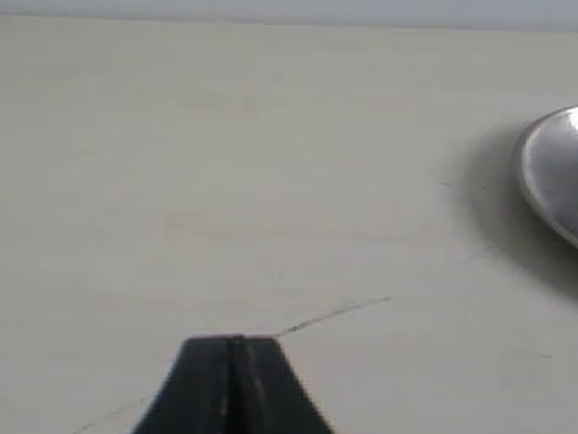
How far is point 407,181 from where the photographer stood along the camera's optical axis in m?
0.487

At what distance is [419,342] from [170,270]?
4.95 inches

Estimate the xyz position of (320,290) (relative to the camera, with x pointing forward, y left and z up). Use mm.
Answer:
(406, -15, -36)

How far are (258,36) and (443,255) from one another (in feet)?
0.967

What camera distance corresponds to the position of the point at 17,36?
639 millimetres

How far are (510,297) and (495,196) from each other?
8.6 centimetres

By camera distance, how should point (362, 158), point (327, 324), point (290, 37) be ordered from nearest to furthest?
point (327, 324) < point (362, 158) < point (290, 37)

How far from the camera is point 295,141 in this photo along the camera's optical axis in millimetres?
520

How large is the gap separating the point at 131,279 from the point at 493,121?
273 millimetres

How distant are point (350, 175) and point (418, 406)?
0.176 m

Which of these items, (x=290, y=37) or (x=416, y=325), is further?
(x=290, y=37)

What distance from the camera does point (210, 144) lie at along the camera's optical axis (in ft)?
1.688

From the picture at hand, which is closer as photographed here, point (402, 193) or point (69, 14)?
point (402, 193)

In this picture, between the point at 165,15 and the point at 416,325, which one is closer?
the point at 416,325

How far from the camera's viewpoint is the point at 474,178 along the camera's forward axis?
1.618ft

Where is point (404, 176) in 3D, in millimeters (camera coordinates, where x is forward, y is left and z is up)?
(492, -68, 24)

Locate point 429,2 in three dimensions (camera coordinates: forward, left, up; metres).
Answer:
(0.668, -0.113, 0.173)

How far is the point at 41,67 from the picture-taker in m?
0.594

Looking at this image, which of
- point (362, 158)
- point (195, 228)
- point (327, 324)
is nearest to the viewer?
point (327, 324)

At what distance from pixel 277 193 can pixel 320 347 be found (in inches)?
4.87

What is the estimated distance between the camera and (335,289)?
1.337 feet

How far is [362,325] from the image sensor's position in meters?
0.386

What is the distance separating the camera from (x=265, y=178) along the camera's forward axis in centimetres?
48.5
